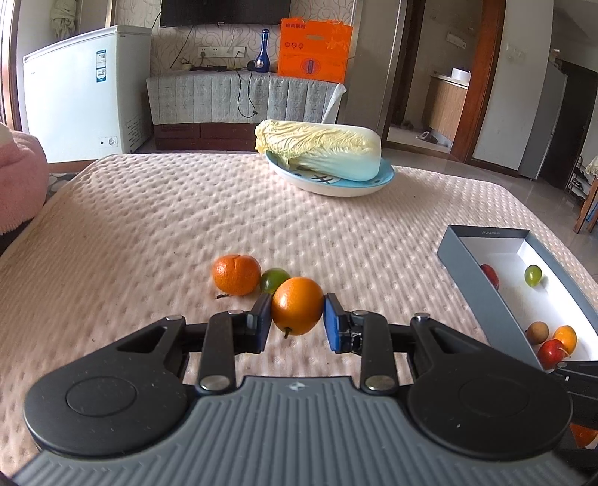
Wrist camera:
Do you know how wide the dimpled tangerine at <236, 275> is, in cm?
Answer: It's about 4.0 cm across.
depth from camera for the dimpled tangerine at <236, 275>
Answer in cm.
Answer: Its depth is about 21.0 cm.
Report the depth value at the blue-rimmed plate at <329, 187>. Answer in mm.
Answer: Roughly 349 mm from the viewpoint.
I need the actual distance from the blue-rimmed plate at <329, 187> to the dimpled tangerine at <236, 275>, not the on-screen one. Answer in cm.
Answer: About 18.7 cm, straight-line.
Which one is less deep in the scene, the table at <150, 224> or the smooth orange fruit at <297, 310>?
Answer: the smooth orange fruit
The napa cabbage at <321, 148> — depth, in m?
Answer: That's 0.384 m.
